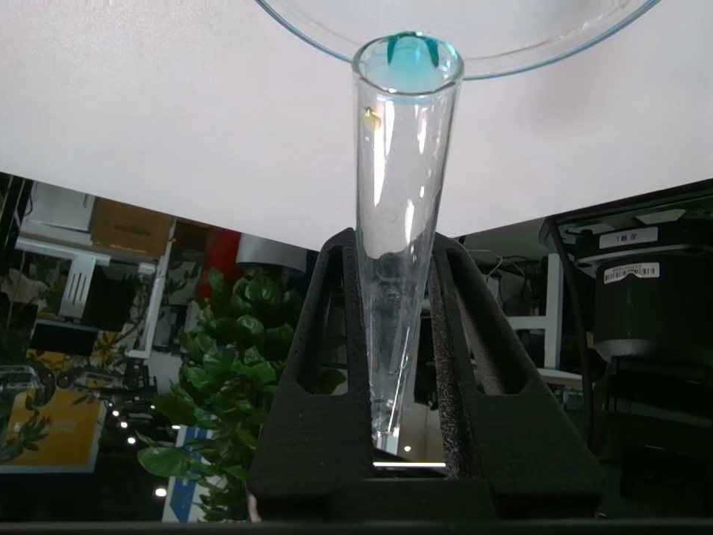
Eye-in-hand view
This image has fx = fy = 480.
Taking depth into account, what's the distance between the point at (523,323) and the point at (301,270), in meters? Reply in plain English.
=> Straight-line distance, the point at (523,323) to the point at (301,270): 1.649 m.
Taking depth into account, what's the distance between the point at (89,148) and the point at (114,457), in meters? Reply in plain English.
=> Straight-line distance, the point at (89,148) to the point at (114,457): 3.704 m.
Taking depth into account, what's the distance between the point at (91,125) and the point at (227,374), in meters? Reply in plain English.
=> Straight-line distance, the point at (91,125) to the point at (227,374): 2.078 m.
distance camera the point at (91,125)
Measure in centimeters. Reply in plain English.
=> Measured from the camera, the point at (91,125) is 28.4 cm away.
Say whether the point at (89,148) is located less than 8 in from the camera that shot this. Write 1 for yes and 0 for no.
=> 0
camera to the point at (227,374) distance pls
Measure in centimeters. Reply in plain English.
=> The point at (227,374) is at a depth of 222.9 cm.
